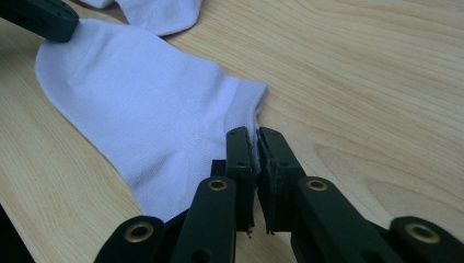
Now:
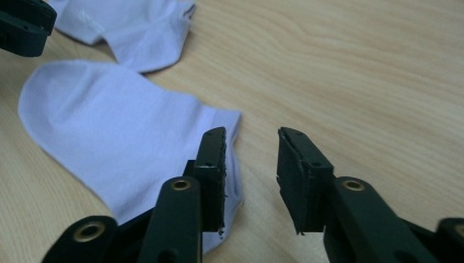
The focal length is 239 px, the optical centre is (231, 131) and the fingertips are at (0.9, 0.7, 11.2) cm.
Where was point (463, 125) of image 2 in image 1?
out of view
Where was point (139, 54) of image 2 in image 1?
[153, 16]
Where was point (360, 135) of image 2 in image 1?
[401, 100]
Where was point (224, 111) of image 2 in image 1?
[249, 82]
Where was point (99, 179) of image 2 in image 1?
[113, 147]
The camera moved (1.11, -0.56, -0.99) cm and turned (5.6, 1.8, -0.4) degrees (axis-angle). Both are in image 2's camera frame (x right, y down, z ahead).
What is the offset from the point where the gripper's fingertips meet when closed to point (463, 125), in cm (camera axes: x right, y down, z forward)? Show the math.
Match in image 1: out of view, so can't triangulate
Depth by eye ≈ 14.0 cm
Right of the camera = (x − centre x) × depth ÷ focal length = (463 − 231) × 14.0 ÷ 239 = 13.6 cm
Down from the camera = (y − centre y) × depth ÷ focal length = (125 − 131) × 14.0 ÷ 239 = -0.4 cm
Offset = (right, down, depth) − fingertips = (13.6, -0.4, 14.0) − (0.9, 0.7, 11.2) = (12.7, -1.1, 2.8) cm
Between the fingers? no
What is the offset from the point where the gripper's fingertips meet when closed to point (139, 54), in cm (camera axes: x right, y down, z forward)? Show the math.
Match in image 1: (153, 16)
Lens distortion: small
With the camera's turn undone = (153, 16) rotated by (-5.6, -1.8, 0.4) degrees = (149, 42)
Parallax in y = 42 − 54 = -12 px
Pixels from centre = 42 − 131 = -89 px
Depth = (focal length × move down − pixels from centre × move ahead) ÷ parallax = (239 × (-0.56) − (-89) × (-0.99)) ÷ (-12) = (-133.84 − 88.11) ÷ (-12) = -221.95 ÷ (-12) = 18.5 cm
Right of the camera = (x − centre x) × depth ÷ focal length = (139 − 231) × 18.5 ÷ 239 = -7.1 cm
Down from the camera = (y − centre y) × depth ÷ focal length = (54 − 131) × 18.5 ÷ 239 = -6.0 cm
Offset = (right, down, depth) − fingertips = (-7.1, -6.0, 18.5) − (0.9, 0.7, 11.2) = (-8.0, -6.7, 7.3) cm
Between the fingers? no
